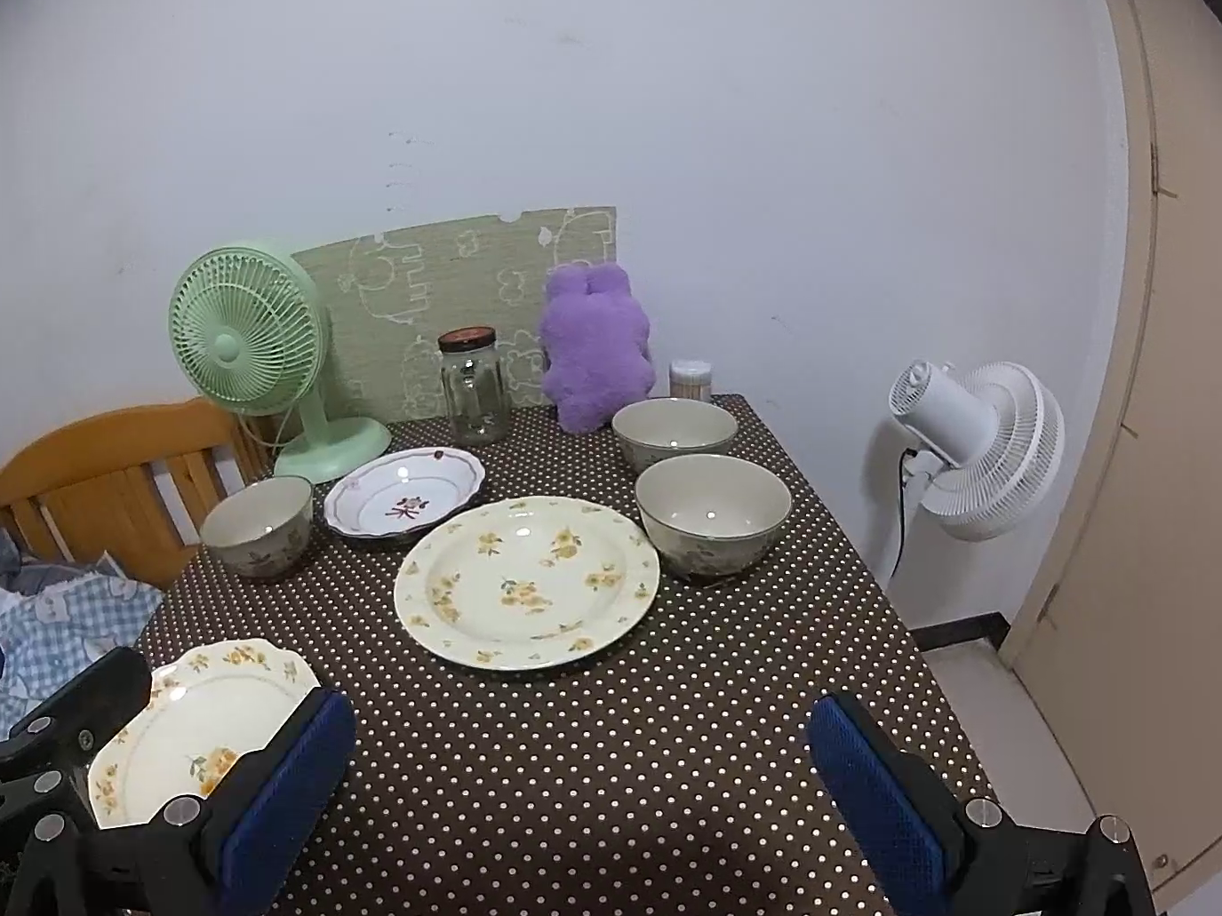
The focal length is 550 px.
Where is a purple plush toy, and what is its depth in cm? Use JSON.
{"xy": [592, 322], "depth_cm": 63.4}
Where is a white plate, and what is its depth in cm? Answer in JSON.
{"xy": [528, 584], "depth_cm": 44.6}
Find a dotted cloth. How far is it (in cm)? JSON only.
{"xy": [617, 836], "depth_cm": 27.1}
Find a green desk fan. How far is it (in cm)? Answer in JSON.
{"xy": [246, 311], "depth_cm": 46.1}
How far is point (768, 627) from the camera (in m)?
0.392
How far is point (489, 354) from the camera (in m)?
0.621
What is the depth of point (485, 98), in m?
0.522
